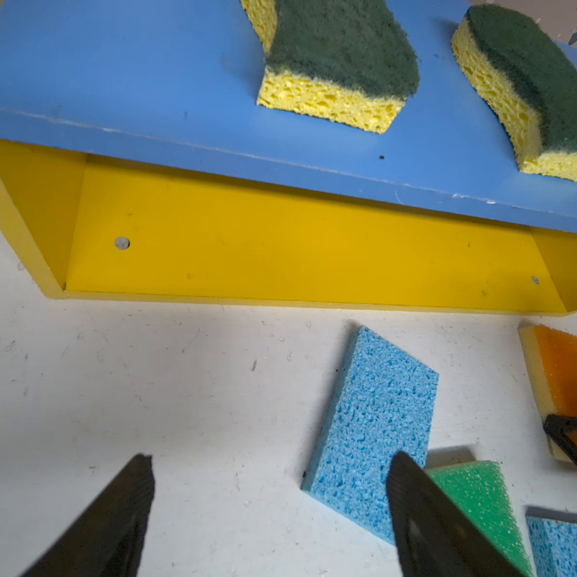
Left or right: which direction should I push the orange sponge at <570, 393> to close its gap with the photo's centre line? left
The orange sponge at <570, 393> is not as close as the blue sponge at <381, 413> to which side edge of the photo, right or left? left
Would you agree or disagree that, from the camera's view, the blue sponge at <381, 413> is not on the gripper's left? agree
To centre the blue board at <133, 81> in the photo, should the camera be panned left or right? left
